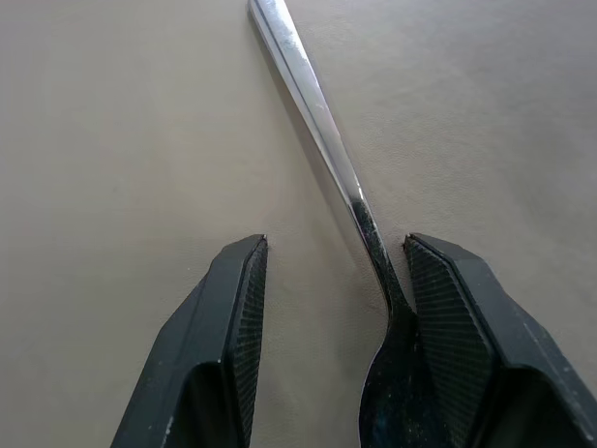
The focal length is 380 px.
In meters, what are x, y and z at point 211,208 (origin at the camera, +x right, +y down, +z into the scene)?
(-0.025, -0.004, 0.111)

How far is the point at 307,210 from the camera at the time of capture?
4.29 inches

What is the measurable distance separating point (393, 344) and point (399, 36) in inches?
3.73

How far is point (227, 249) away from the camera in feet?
0.30

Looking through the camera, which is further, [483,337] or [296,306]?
[296,306]

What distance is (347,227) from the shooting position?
10.8 cm

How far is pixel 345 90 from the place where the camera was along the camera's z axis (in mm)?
118

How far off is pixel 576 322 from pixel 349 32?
0.11 metres

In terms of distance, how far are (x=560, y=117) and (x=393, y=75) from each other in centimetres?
5.2

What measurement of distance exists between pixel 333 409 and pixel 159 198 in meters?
0.07

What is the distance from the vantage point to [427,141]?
0.11m

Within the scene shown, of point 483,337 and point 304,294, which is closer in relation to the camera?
point 483,337

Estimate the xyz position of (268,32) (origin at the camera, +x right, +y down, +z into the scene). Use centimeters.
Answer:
(-1.0, -6.3, 12.4)

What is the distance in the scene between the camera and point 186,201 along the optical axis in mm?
112

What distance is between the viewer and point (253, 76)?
0.398 ft

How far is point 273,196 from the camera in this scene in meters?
0.11

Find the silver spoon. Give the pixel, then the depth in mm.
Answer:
(318, 124), 116 mm
